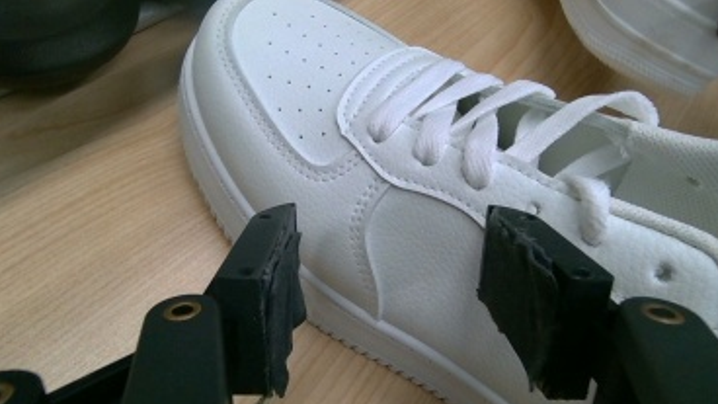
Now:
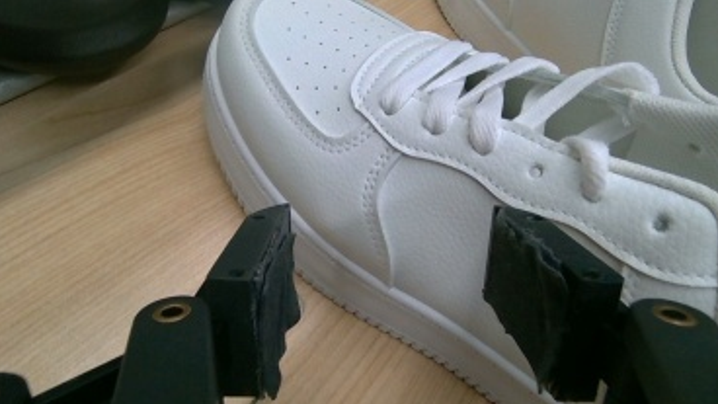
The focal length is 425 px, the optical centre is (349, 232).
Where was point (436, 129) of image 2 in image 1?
[427, 160]
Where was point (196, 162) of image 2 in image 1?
[172, 181]
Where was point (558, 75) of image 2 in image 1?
[554, 100]
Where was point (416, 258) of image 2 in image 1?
[406, 293]
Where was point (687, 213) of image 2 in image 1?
[691, 263]
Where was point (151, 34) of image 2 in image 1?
[120, 42]
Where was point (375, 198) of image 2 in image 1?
[363, 230]
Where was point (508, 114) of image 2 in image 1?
[502, 144]
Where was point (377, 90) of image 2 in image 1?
[365, 115]
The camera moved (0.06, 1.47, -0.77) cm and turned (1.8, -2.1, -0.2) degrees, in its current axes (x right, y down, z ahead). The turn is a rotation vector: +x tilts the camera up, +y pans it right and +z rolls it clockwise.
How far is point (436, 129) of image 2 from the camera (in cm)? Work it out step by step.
Same point in image 1: (427, 160)
Lens distortion: small
With the camera's turn undone = (427, 160) rotated by (-1.8, 2.1, 0.2) degrees = (443, 173)
Parallax in y = 173 - 129 = 44 px
Pixels from centre = 173 - 232 = -59 px
Depth = (focal length * move down - pixels from centre * move ahead) / parallax = (425 * 1.47 - (-59) * (-0.77)) / 44 = (624.75 - 45.43) / 44 = 579.32 / 44 = 13.2 cm
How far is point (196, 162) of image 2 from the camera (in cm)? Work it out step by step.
Same point in image 1: (172, 181)
Lens distortion: small
With the camera's turn undone = (172, 181) rotated by (-1.8, 2.1, 0.2) degrees = (191, 195)
Parallax in y = 195 - 162 = 33 px
Pixels from centre = 195 - 232 = -37 px
Depth = (focal length * move down - pixels from centre * move ahead) / parallax = (425 * 1.47 - (-37) * (-0.77)) / 33 = (624.75 - 28.49) / 33 = 596.26 / 33 = 18.1 cm
